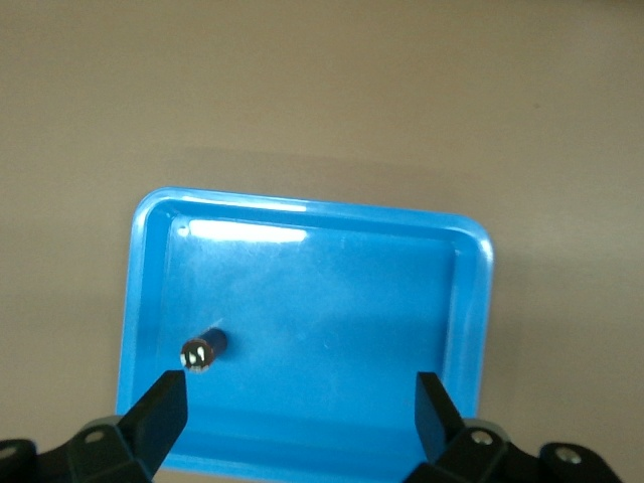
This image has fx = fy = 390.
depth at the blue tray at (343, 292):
38.5 cm
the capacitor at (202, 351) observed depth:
34.3 cm
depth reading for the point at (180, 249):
39.0 cm
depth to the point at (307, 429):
38.8 cm
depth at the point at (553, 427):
38.0 cm
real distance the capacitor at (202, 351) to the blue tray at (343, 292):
14.1 cm
